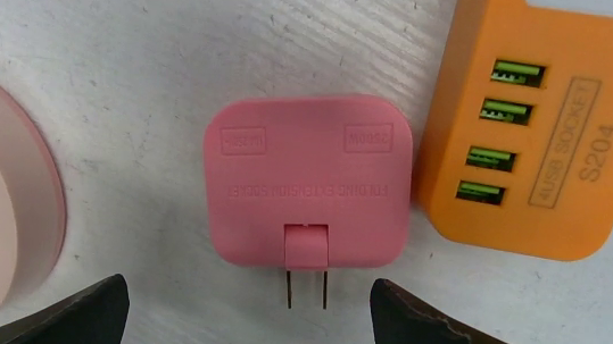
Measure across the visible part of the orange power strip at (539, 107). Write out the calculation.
Real size ≈ 6.1 cm
Opposite edges: (504, 249), (564, 10)
Size in pixels = sqrt((564 - 504)^2 + (249 - 10)^2) = 246 px
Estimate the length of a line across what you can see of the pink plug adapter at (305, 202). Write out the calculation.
Real size ≈ 6.3 cm
Opposite edges: (209, 207), (409, 197)
Size in pixels = sqrt((409 - 209)^2 + (207 - 197)^2) = 200 px
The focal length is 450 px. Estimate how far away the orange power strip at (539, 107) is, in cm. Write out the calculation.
Depth = focal length * real size / size in pixels = 450 * 6.1 / 246 = 11.2 cm
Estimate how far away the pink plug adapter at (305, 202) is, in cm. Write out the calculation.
Depth = focal length * real size / size in pixels = 450 * 6.3 / 200 = 14.2 cm
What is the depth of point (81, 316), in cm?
11.4
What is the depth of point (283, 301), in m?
0.172
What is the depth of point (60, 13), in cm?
14.8
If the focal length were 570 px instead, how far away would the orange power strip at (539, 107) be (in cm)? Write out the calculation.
Depth = focal length * real size / size in pixels = 570 * 6.1 / 246 = 14.1 cm
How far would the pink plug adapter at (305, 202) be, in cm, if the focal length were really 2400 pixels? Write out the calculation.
Depth = focal length * real size / size in pixels = 2400 * 6.3 / 200 = 75.6 cm
